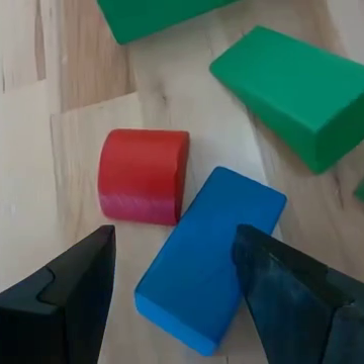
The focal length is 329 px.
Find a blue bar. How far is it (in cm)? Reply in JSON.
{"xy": [208, 257], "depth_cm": 11.2}
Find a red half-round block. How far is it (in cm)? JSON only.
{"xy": [142, 175], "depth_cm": 11.7}
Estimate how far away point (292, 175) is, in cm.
12.5
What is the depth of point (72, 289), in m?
0.06
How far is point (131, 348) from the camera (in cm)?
12.2
